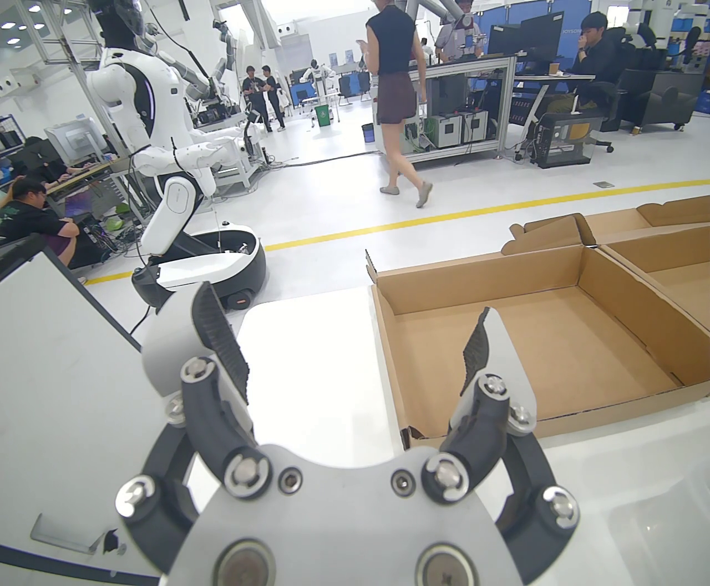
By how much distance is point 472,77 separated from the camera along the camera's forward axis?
290.8cm

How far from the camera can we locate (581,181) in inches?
82.69

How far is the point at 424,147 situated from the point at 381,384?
3.071 m

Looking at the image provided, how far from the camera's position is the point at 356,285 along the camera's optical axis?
5.269 ft

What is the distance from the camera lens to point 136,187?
2789 millimetres

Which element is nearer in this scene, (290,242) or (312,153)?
(290,242)

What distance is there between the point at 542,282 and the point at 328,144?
4.674 meters

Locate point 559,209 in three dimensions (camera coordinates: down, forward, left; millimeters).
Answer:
(-630, 1843, -1542)

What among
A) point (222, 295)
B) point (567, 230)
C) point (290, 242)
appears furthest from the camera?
point (290, 242)

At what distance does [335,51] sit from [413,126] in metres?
3.498

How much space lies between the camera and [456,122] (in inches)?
101.67

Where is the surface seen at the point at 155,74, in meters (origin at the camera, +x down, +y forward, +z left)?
(-0.912, 1.008, 0.782)

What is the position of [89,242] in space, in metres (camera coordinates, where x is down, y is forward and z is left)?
(-0.521, 2.422, 2.483)

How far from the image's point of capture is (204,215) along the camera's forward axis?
2.959m

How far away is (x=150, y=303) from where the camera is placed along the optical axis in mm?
1434

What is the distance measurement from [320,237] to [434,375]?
1911 millimetres

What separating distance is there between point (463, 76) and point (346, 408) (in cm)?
379.9

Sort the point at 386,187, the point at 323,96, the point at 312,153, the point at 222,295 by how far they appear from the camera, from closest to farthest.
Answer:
the point at 222,295 → the point at 386,187 → the point at 312,153 → the point at 323,96

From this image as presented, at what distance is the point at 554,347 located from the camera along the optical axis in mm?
322

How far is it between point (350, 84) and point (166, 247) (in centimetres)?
585.0

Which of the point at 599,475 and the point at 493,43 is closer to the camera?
the point at 599,475

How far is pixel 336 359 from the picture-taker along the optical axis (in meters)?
0.386

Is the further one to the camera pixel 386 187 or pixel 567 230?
pixel 386 187
